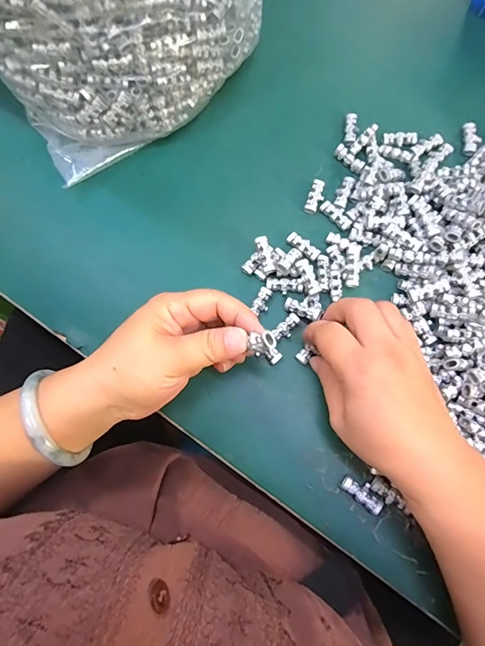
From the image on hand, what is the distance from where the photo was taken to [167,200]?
334 millimetres

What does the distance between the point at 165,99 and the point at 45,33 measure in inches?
3.60

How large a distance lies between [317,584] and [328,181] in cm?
31.7

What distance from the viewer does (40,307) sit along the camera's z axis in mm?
312

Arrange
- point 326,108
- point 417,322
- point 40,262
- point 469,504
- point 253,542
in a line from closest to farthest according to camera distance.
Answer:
point 469,504 < point 253,542 < point 417,322 < point 40,262 < point 326,108

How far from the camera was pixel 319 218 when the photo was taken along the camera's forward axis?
0.326 metres

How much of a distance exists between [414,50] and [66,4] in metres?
0.315

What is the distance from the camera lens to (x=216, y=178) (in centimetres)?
34.3

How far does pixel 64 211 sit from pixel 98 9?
0.147 meters

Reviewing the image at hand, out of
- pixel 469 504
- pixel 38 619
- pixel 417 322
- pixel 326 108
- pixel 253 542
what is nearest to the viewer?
pixel 38 619

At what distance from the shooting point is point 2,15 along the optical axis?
0.843 ft

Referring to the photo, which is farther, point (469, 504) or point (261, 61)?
point (261, 61)

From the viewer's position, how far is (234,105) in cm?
36.3

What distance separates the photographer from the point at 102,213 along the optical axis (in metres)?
0.329

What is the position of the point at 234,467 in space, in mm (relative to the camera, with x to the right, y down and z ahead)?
(-6, 107, 281)

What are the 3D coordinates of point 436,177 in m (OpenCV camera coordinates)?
(0.162, -0.121, 0.315)

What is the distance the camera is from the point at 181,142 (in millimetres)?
352

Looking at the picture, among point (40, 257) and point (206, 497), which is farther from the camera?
point (40, 257)

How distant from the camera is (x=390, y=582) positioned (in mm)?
261

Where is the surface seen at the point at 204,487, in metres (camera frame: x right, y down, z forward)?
(-0.029, 0.124, 0.285)

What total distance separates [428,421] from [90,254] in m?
0.283

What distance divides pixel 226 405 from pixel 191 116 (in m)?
0.260

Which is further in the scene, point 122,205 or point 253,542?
point 122,205
